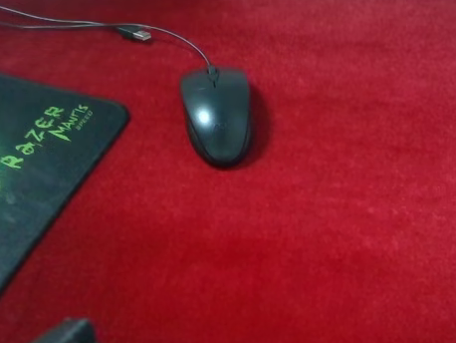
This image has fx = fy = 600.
the mouse grip opening: 5.0cm
distance from camera to the mouse: 47.5cm
